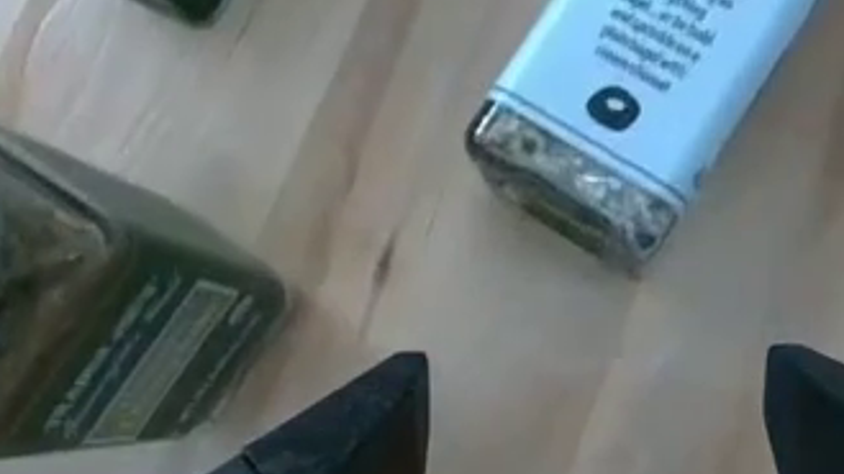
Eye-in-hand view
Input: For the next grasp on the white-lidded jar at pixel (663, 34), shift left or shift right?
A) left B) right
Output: B) right
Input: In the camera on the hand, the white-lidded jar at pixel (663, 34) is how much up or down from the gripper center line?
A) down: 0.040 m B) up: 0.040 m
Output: B) up: 0.040 m
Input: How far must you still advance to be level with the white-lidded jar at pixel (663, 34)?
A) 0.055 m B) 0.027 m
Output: A) 0.055 m
